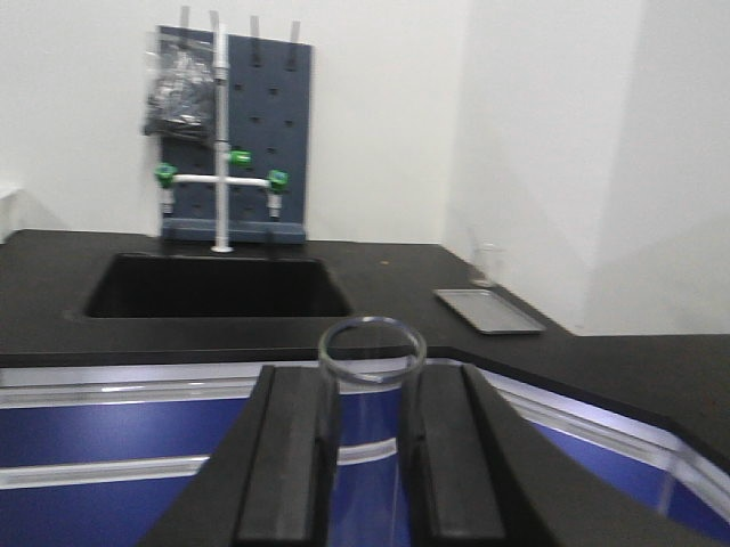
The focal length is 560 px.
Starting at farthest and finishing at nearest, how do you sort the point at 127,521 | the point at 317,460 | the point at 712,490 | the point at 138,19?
the point at 138,19, the point at 127,521, the point at 712,490, the point at 317,460

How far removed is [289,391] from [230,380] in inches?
35.41

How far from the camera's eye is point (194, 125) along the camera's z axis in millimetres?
1443

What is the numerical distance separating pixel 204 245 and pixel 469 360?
0.81 m

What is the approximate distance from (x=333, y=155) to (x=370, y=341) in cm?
155.9

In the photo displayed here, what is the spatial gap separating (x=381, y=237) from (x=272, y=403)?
1.64m

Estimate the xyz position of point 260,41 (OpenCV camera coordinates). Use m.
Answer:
(-0.274, -0.568, 1.481)

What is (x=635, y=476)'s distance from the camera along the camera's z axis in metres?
0.93

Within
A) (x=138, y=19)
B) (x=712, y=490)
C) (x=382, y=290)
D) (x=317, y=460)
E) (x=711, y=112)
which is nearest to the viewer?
(x=317, y=460)

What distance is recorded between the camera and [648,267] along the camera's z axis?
3.724 ft

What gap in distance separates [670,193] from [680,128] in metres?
0.12

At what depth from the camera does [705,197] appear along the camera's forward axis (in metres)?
1.13

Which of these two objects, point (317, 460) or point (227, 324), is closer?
point (317, 460)

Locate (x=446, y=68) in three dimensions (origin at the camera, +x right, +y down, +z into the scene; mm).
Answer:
(238, -551, 1642)

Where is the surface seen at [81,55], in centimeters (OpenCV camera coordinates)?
(-70.7, -50.7, 141.1)

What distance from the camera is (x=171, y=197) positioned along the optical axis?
1.51 metres

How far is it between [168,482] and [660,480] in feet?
2.68

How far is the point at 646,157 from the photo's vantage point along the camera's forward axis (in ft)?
3.49

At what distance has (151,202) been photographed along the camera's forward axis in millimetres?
1553

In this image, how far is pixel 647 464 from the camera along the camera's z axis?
35.86 inches

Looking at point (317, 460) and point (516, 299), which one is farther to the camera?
point (516, 299)

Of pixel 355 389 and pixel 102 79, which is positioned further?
pixel 102 79

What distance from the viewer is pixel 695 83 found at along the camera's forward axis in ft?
3.44
